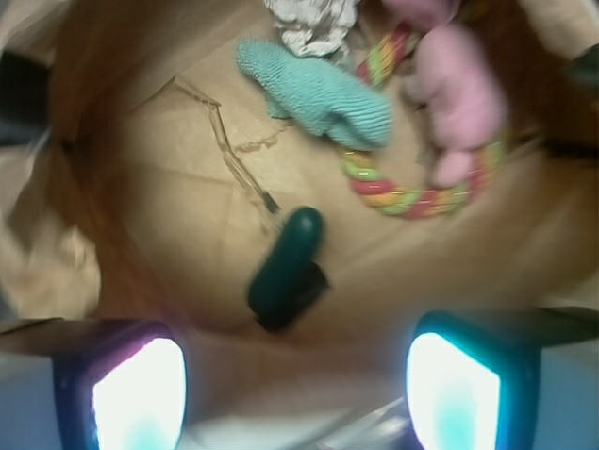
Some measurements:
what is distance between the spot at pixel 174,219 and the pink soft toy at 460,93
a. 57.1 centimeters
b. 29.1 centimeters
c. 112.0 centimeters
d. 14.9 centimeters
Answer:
d
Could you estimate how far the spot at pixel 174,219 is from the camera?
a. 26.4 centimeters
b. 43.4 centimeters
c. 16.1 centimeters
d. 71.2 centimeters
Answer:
c
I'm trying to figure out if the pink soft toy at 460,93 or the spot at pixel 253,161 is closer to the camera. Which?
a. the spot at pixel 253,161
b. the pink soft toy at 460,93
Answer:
b
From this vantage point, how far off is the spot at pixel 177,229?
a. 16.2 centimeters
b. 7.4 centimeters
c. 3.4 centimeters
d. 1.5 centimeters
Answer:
a
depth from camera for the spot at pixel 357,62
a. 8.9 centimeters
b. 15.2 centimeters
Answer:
b
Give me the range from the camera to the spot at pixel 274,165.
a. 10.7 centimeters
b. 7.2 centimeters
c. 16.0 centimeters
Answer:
c
